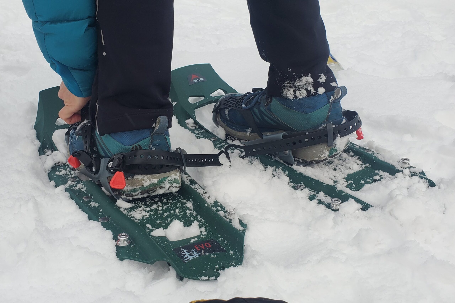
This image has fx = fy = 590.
Question: how far the perforated rubber strap at (x=302, y=137) from the blue trail running shoe at (x=284, y=119)
Use m. No need to be exact.
Answer: 0.05m

Question: Quick one: depth of the shoe sole at (x=297, y=153) in m? No need to be exact.
Answer: 1.03m

Question: Report the depth value at the perforated rubber strap at (x=302, y=137). Use m. No need to be exact.
Answer: 0.98m

Question: Which one is closer up, the surface at (x=57, y=236) or the blue trail running shoe at (x=284, y=119)?
Answer: The surface at (x=57, y=236)

Question: Compute the depth of the surface at (x=87, y=36) in camera coordinates. Use m. No need to be exact.
Answer: 0.88m

Question: How much distance separates the camera from the surface at (x=304, y=238) in m? No need to be exact.
Answer: 0.86m

Question: What's the depth of the surface at (x=226, y=256) in this frame in m? No need to be exact.
Answer: 0.83m

